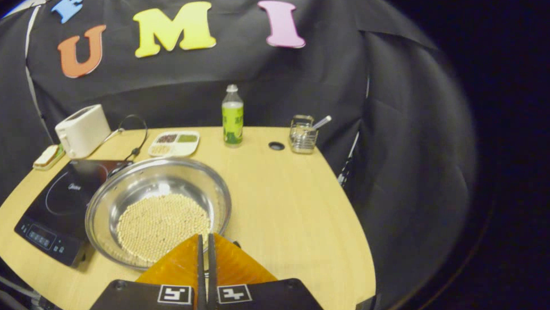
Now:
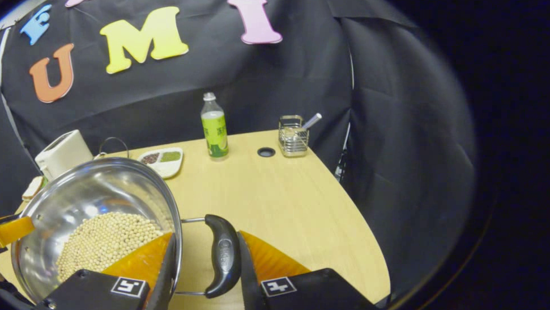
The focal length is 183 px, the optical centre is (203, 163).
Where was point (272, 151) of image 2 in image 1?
[282, 146]
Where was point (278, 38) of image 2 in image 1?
[301, 43]
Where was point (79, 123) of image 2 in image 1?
[101, 99]
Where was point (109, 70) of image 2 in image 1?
[138, 53]
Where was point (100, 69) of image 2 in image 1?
[129, 52]
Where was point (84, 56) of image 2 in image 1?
[115, 38]
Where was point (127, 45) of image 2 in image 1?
[158, 33]
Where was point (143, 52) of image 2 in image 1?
[172, 41]
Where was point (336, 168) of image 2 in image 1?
[339, 175]
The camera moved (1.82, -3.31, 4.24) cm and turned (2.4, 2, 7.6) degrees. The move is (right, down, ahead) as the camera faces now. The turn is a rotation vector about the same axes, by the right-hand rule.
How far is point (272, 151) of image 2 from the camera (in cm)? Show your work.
Match in image 1: (282, 146)
Lens distortion: small
Corrected for the turn = (282, 146) rotated by (-2.4, -2, -7.6) degrees = (272, 144)
Parallax in y = 144 − 151 = -7 px, too small to triangulate
Depth by eye ≈ 53.1 cm
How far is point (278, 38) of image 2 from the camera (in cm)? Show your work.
Match in image 1: (301, 43)
Lens distortion: too large to triangulate
Depth by eye ≈ 52.3 cm
